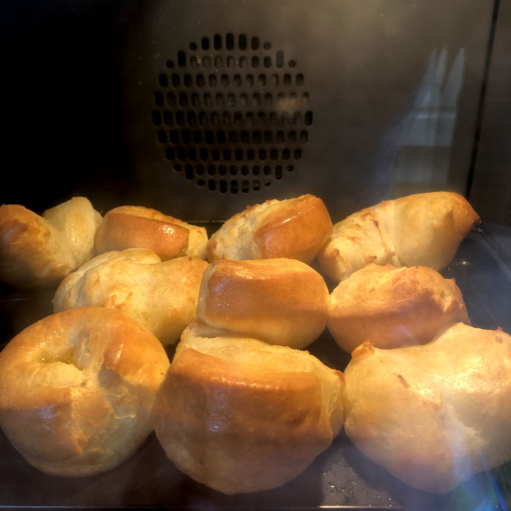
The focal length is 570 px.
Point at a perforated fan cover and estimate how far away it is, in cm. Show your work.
Position in the image: (231, 114)
Edge pixels: (171, 55), (292, 170)
Size in pixels = √((292 − 171)² + (170 − 55)²) = 167 px
Physical size ≈ 15.0 cm
Distance = focal length × physical size ÷ size in pixels = 570 × 15.0 ÷ 167 = 51.2 cm
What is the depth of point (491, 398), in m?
0.337
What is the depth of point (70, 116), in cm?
51.5
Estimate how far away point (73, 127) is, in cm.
51.8
